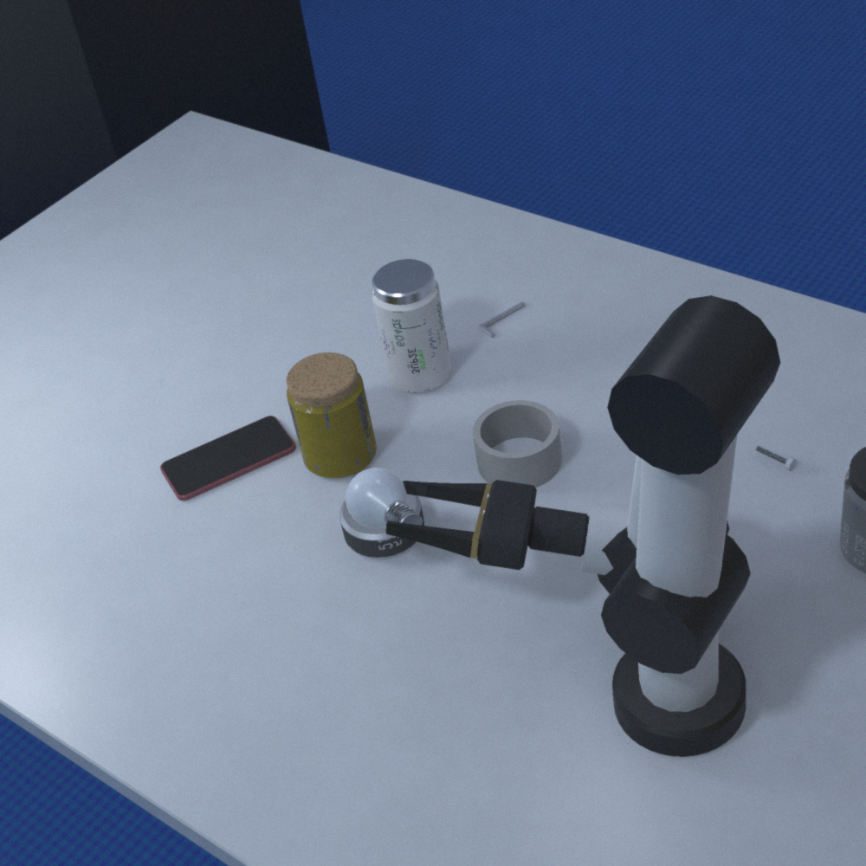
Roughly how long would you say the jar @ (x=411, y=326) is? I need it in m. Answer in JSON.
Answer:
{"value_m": 0.15}
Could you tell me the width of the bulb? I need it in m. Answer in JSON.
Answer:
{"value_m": 0.06}
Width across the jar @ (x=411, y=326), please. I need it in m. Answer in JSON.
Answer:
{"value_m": 0.07}
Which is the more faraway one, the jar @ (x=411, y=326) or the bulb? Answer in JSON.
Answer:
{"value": "jar"}
